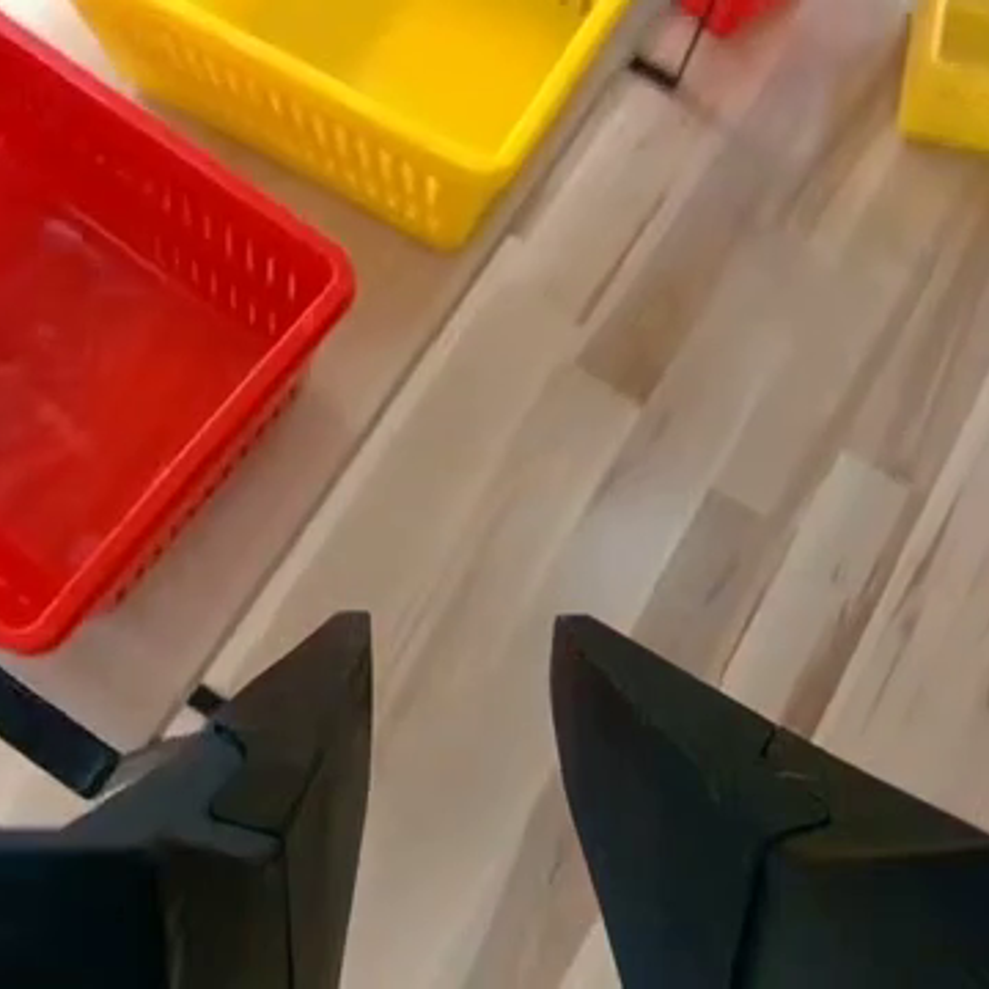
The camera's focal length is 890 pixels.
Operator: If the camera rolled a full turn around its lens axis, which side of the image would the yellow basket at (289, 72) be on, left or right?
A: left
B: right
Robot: A
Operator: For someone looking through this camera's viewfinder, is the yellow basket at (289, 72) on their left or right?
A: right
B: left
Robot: B
